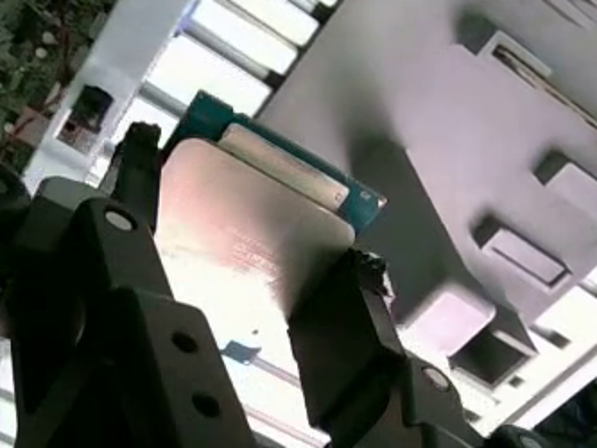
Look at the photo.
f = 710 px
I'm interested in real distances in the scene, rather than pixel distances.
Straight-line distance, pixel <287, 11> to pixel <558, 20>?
13.0 cm
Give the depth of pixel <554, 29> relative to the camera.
37.3 cm
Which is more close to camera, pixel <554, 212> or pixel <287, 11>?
Pixel <287, 11>
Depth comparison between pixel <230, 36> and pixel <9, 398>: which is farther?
Pixel <9, 398>
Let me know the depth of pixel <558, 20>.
37.1 cm
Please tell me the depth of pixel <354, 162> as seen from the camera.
39.6 cm
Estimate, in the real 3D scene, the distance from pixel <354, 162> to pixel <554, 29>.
11.3 cm
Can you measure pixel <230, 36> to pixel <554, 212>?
20.6 cm
